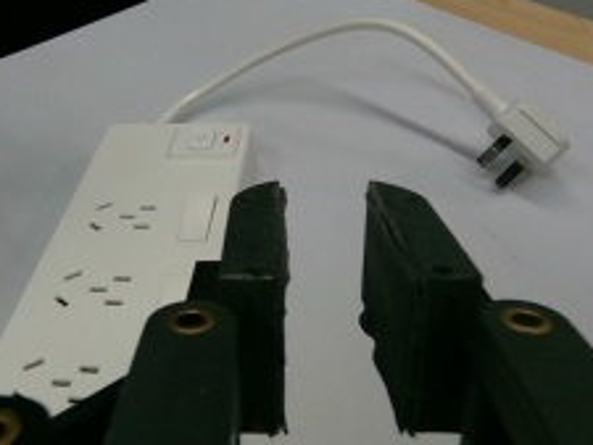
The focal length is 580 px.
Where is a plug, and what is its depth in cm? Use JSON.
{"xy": [531, 143], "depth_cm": 28.1}
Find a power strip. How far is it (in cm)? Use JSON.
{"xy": [143, 219], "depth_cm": 27.3}
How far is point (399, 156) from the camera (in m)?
0.328
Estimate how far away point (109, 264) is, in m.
0.255
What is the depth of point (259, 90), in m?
0.391
